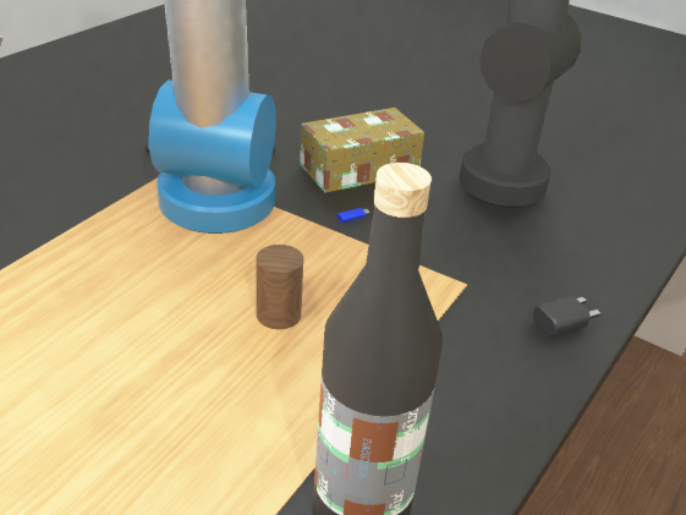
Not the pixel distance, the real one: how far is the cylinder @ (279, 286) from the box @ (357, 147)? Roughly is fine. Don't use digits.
twelve inches
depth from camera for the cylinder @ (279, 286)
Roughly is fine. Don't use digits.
twenty-nine inches
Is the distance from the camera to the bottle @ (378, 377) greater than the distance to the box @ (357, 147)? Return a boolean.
false
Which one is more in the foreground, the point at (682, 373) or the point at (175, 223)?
the point at (175, 223)
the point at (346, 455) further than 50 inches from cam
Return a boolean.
false
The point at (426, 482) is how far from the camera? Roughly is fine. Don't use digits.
twenty-five inches
